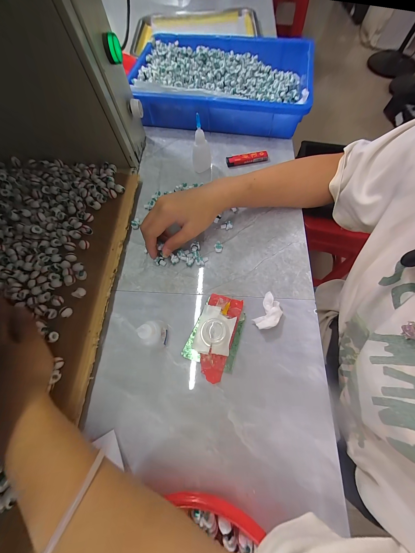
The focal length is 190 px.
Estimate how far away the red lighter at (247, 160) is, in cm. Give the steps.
Endpoints: (226, 162), (268, 155)
Actual size ≈ 8.2 cm
Apparent size = √((268 - 226)² + (162 - 155)²) = 43 px
Depth = focal length · actual size / apparent size = 190 · 8.2 / 43 = 36.2 cm
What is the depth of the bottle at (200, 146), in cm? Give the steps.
Endpoints: (198, 113), (197, 173)
Actual size ≈ 10.4 cm
Apparent size = √((198 - 197)² + (173 - 113)²) = 60 px
Depth = focal length · actual size / apparent size = 190 · 10.4 / 60 = 32.9 cm
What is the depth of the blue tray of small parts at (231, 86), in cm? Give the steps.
Endpoints: (128, 80), (313, 89)
Actual size ≈ 40.0 cm
Apparent size = √((313 - 128)² + (89 - 80)²) = 185 px
Depth = focal length · actual size / apparent size = 190 · 40.0 / 185 = 41.1 cm
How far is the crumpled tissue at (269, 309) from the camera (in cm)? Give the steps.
Endpoints: (273, 296), (258, 328)
Actual size ≈ 4.8 cm
Apparent size = √((273 - 258)² + (328 - 296)²) = 35 px
Depth = focal length · actual size / apparent size = 190 · 4.8 / 35 = 26.1 cm
